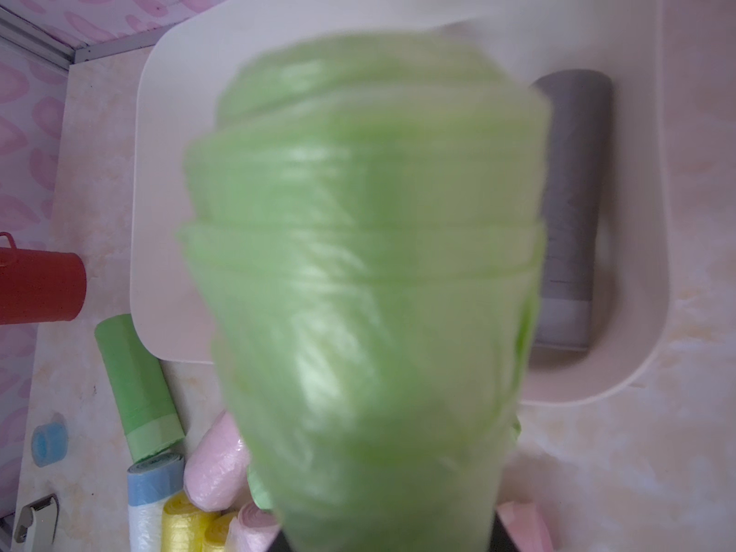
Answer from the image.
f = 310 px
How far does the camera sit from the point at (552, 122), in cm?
I'd estimate 17.2 centimeters.
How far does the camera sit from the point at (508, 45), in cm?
I'd estimate 22.1 centimeters.
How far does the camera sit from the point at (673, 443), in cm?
I'd estimate 17.5 centimeters.
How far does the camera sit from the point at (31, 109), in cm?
I'd estimate 52.5 centimeters.
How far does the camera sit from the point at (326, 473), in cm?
I'd estimate 6.3 centimeters.
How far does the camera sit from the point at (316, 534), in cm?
I'd estimate 6.1 centimeters.
